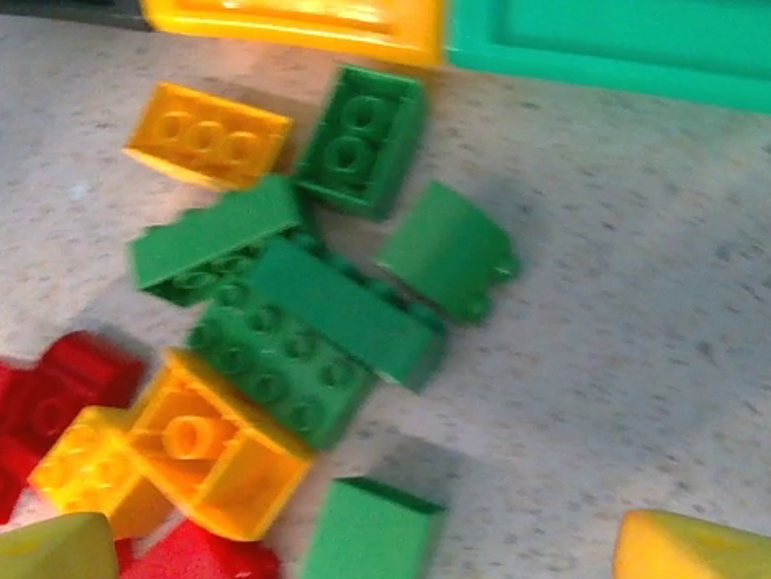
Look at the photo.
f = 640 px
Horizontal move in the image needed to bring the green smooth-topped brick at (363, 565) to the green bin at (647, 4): right.
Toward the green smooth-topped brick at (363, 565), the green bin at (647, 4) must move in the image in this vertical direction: down.
